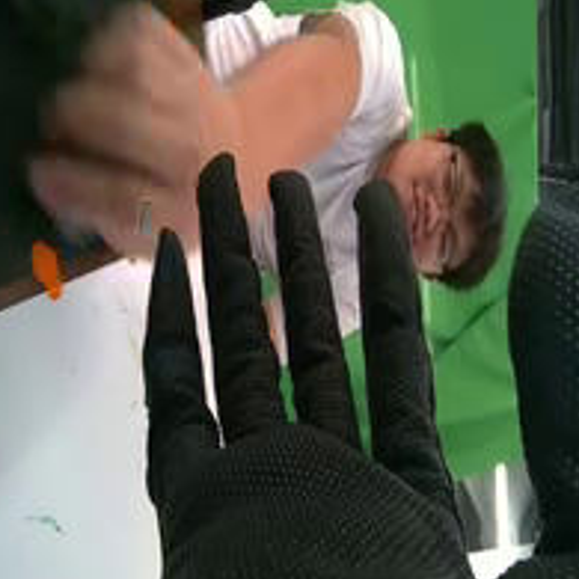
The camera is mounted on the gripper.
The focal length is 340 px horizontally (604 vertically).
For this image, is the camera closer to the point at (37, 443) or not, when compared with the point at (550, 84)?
Yes
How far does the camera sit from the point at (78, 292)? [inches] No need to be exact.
9 inches
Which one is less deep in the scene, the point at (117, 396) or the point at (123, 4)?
The point at (117, 396)
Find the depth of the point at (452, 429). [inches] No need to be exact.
57 inches
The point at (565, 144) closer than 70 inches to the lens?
No
